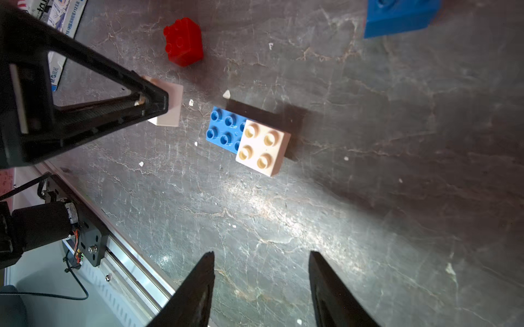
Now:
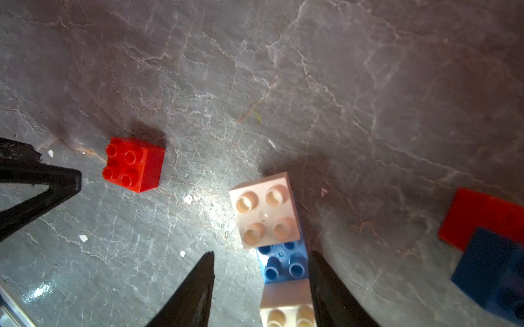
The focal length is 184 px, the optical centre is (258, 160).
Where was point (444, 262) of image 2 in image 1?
[378, 46]
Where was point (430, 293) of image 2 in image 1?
[376, 78]
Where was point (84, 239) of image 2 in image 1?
[142, 164]
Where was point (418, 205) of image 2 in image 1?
[341, 13]
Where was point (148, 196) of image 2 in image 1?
[169, 114]
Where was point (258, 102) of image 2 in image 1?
[215, 11]
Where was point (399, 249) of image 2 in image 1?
[338, 56]
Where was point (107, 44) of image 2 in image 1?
[132, 32]
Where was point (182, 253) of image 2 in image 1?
[195, 144]
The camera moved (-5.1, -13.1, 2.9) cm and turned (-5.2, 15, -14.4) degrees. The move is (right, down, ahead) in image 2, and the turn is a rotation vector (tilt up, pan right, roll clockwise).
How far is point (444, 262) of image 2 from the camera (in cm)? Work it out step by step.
Match in image 1: (378, 46)
Lens distortion: small, but non-square pixels can throw off triangulation
Depth ~ 11.8 cm
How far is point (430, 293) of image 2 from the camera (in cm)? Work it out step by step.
Match in image 1: (376, 78)
Lens distortion: small, but non-square pixels can throw off triangulation
Depth ~ 12.1 cm
